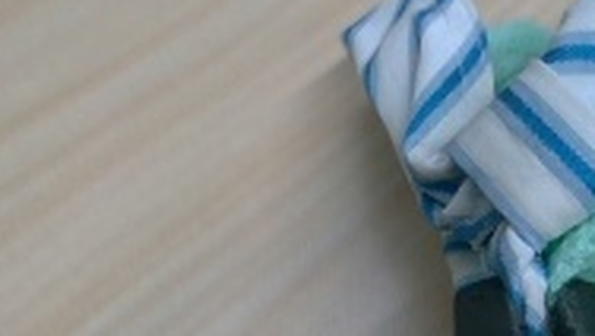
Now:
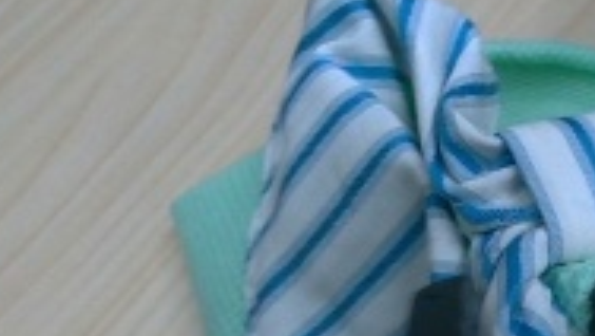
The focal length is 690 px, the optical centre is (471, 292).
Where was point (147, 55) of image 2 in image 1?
out of view
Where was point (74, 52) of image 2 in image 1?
out of view
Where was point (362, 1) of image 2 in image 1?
out of view
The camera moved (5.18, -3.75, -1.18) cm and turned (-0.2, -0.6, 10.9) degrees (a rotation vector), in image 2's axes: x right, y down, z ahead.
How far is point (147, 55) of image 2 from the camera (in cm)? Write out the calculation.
In image 1: out of view, so can't triangulate
Estimated depth: about 22.3 cm
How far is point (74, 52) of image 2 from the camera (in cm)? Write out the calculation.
In image 1: out of view, so can't triangulate
Estimated depth: about 22.4 cm
